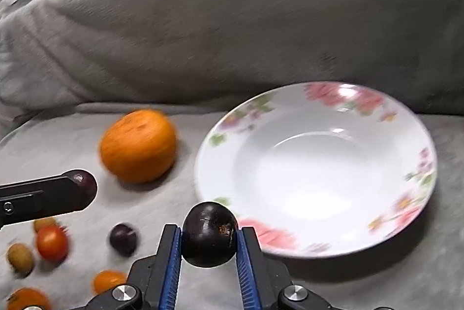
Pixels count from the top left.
Prompt: A snug case is made for the large orange at (138, 146) and another for the tomato at (50, 239). Which case should the gripper reach for to store the large orange at (138, 146), the smaller box or the bigger box?
Response: the bigger box

Prompt: Would the large orange at (138, 146) fit inside a box that only just holds the tomato at (50, 239)?
Response: no

